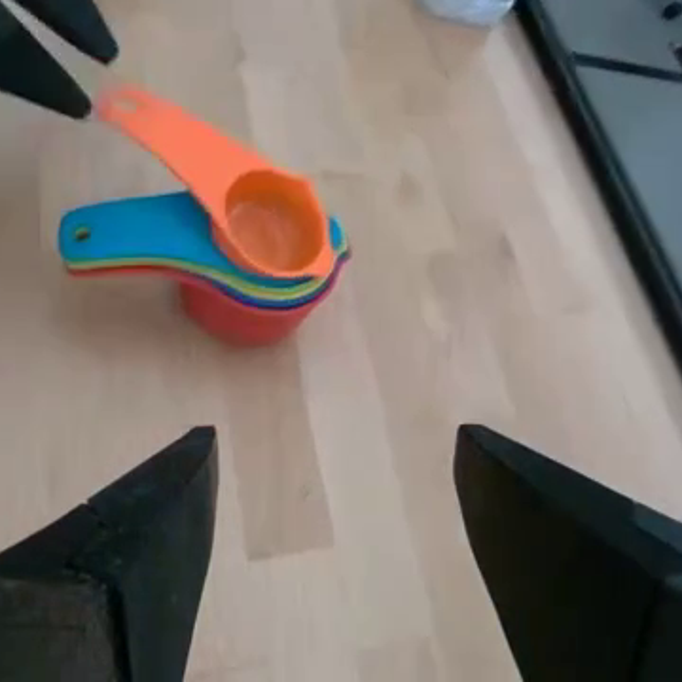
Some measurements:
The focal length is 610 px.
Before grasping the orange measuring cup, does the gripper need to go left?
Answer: Yes
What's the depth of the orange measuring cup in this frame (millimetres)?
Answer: 311 millimeters
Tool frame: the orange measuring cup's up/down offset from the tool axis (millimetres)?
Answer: Up: 16 millimeters
